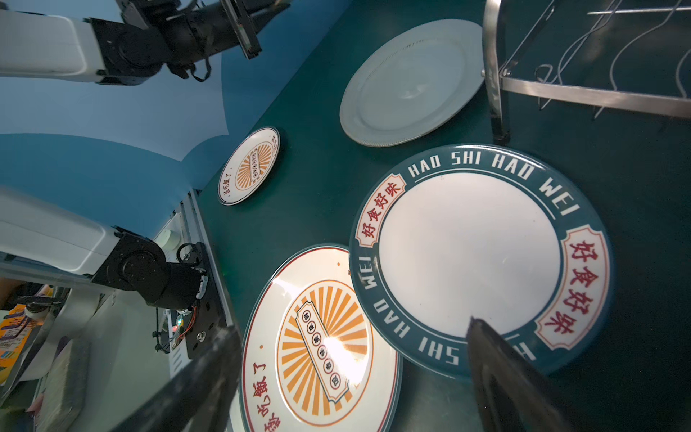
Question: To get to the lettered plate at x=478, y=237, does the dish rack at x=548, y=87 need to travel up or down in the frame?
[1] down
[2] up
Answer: 1

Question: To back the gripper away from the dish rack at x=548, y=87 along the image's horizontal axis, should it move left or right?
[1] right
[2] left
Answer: 2

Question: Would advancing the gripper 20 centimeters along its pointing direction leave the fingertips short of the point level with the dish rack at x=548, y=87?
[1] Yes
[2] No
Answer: 2

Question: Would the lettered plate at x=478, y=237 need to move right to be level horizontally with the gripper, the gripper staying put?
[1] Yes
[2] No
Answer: 2

